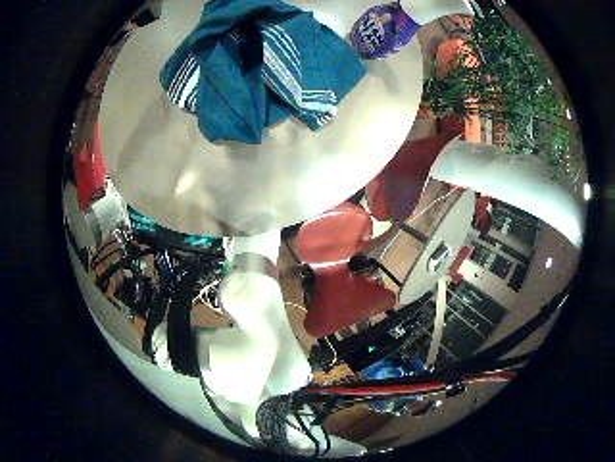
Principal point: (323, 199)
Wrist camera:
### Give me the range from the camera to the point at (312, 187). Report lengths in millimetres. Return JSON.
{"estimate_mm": 273}

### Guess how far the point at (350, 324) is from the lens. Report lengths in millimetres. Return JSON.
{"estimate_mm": 455}

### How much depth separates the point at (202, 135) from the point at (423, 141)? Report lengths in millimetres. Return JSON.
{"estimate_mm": 375}

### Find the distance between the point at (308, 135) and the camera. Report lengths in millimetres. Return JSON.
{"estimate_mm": 243}

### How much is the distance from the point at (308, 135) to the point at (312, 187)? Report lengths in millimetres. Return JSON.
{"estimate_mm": 95}

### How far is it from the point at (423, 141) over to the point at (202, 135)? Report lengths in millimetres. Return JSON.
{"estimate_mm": 745}

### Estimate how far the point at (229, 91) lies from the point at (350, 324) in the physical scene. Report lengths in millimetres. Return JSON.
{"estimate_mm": 767}

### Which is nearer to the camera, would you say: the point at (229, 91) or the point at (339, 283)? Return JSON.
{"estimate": "point at (229, 91)"}

